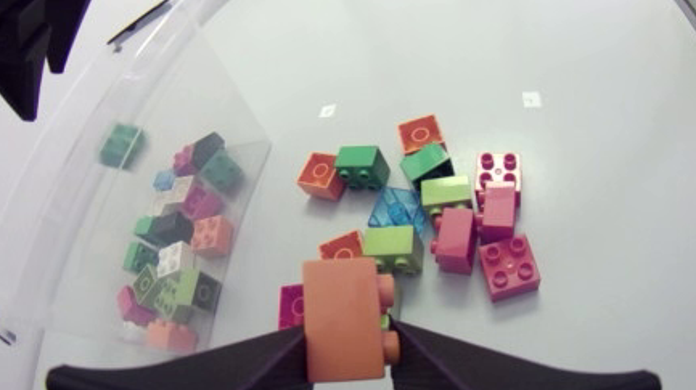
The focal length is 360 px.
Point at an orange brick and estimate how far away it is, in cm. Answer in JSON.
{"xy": [343, 312], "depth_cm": 8.8}
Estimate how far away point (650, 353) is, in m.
0.15
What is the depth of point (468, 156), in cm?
26.5
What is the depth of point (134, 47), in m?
0.28
